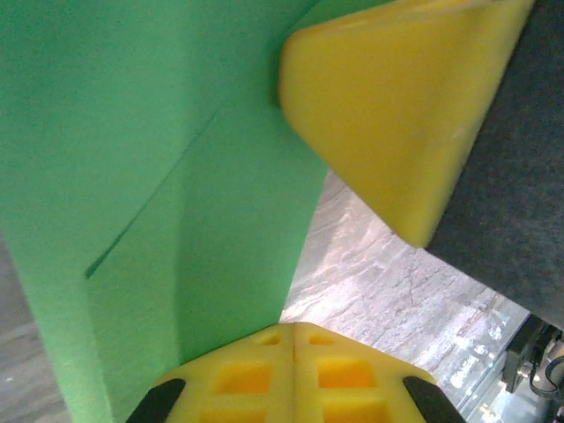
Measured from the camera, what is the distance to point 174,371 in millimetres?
67

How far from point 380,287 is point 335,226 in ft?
0.131

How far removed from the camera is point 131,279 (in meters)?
0.064

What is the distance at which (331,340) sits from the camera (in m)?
0.079

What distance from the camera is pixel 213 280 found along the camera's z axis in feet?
0.243

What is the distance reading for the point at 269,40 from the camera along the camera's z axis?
0.215 ft

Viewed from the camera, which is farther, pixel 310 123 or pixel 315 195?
pixel 315 195

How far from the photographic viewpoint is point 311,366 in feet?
0.223

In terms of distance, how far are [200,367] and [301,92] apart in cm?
5.6

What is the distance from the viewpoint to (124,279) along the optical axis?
63mm

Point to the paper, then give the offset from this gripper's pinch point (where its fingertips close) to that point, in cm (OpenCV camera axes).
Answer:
(175,176), offset (-2.2, -4.1, -3.0)

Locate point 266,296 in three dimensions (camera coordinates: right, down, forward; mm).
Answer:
(-5, 21, 86)

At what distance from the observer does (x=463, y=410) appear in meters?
0.261

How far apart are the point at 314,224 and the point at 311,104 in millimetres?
38

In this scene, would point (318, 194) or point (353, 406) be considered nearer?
point (353, 406)

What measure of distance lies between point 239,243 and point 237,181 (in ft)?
0.047

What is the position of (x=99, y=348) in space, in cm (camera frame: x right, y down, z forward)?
(-3.6, 2.6, 6.5)

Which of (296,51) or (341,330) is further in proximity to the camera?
(341,330)
